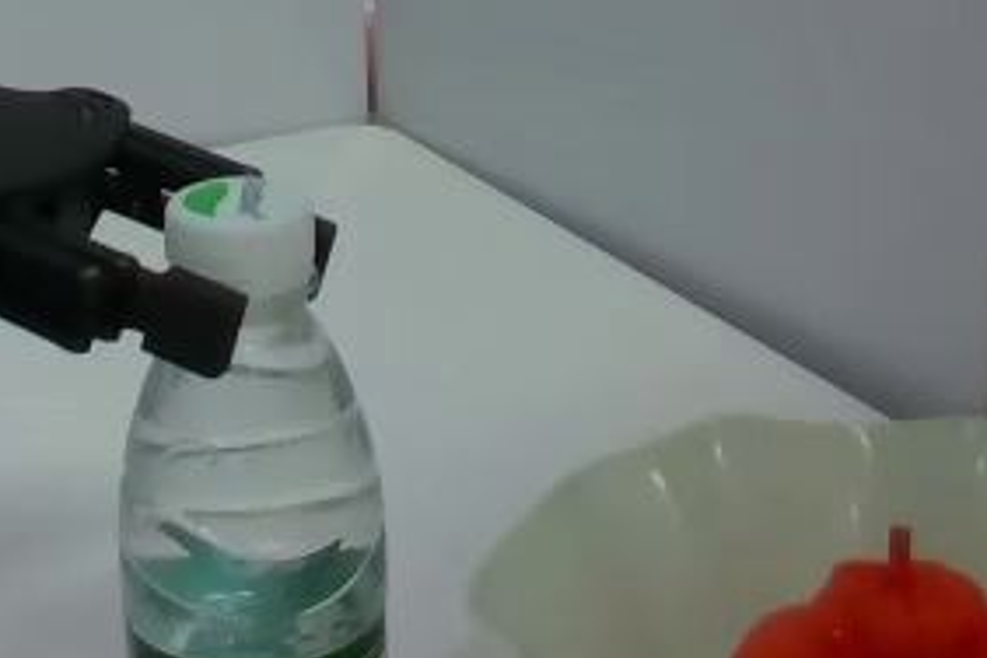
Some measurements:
Query: Before the grasp: does the white cap at column 243, row 232 fit within a 5 centimeters grip aperture?
Result: Yes.
